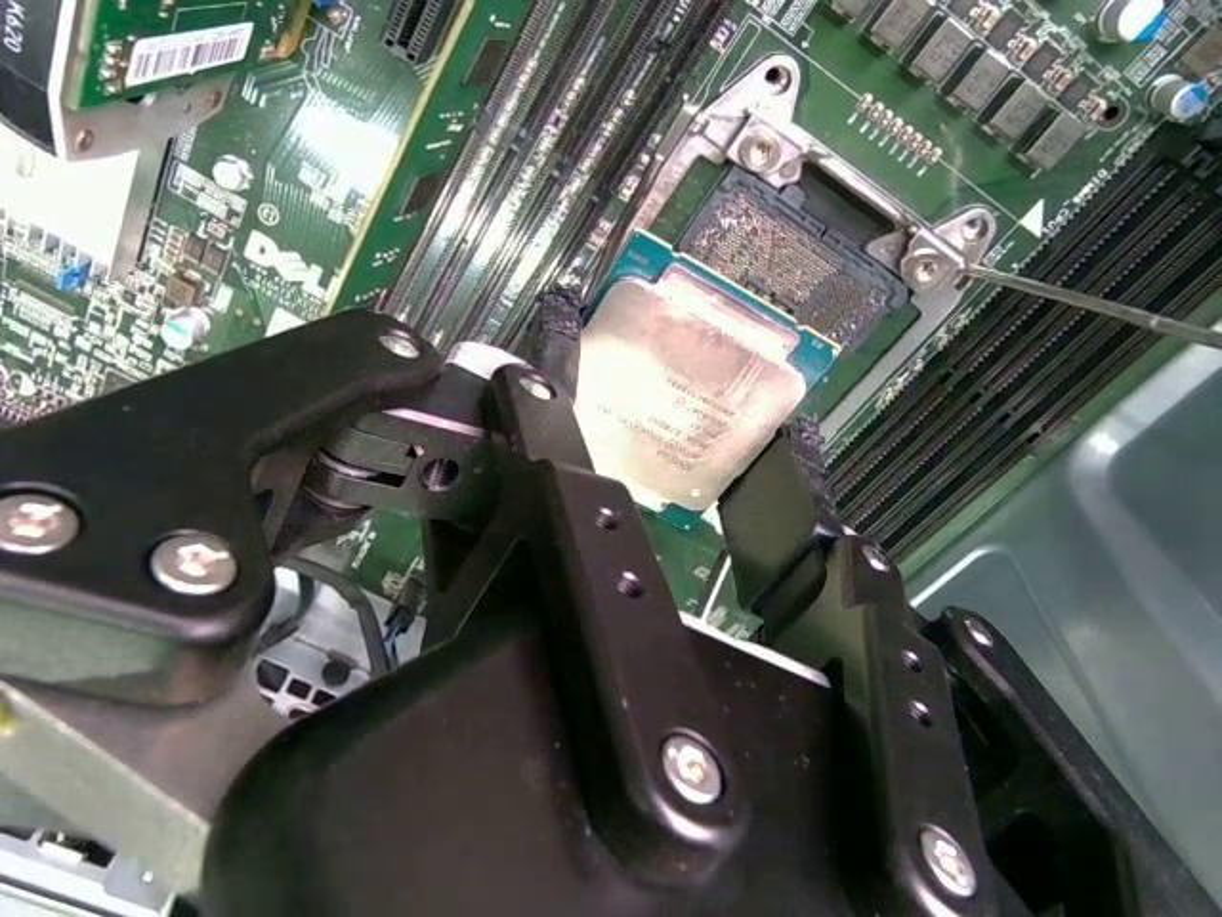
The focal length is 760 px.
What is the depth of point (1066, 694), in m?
0.166
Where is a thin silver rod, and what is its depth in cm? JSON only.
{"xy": [1091, 302], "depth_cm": 13.5}
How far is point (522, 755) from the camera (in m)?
0.064
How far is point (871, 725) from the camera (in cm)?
8.0
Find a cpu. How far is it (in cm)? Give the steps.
Position in the image: (695, 373)
Edges: (580, 330), (767, 439)
Apparent span = sqrt((767 - 580)**2 + (439 - 330)**2) = 216 px
True span ~ 4.2 cm
Distance from the camera = focal length * true span / apparent span = 760 * 4.2 / 216 = 14.8 cm
